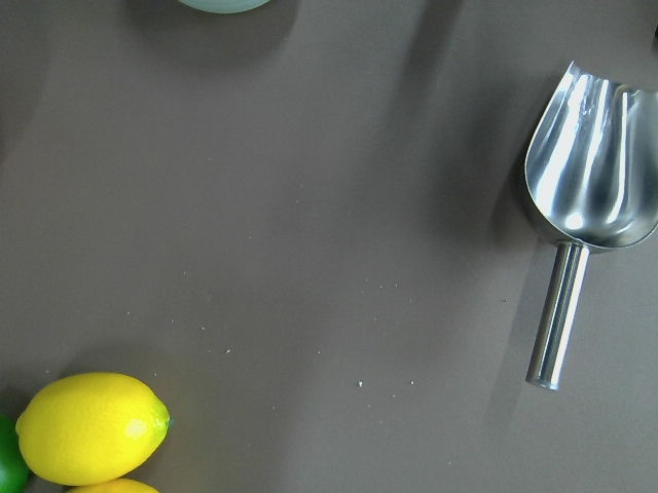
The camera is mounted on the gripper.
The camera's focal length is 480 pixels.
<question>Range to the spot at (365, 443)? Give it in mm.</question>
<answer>340 mm</answer>
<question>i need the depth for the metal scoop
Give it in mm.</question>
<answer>339 mm</answer>
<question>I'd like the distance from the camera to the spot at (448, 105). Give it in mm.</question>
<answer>363 mm</answer>
